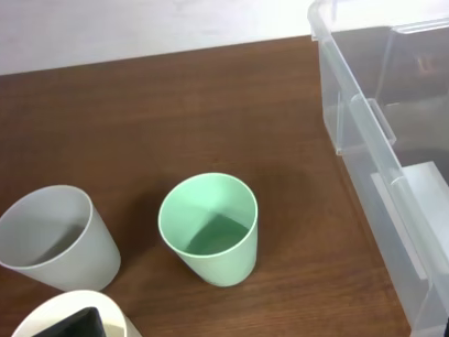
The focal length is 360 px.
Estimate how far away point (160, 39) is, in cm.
53.8
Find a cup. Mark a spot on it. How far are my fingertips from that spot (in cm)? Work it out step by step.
Where the fingertips would meet: pixel (275, 325), depth ≈ 9.5 cm
Cup: pixel (52, 242), depth ≈ 32.6 cm
Forward = object depth − fingertip depth = 32.6 − 9.5 = 23.1 cm
Right of the fingertips ≈ -20.8 cm
Down from the fingertips ≈ 0.6 cm
Total distance = √(forward² + right² + down²) = √(23.1² + (-20.8)² + 0.6²) = 31.1 cm
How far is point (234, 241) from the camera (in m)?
0.348
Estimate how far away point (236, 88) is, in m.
0.494
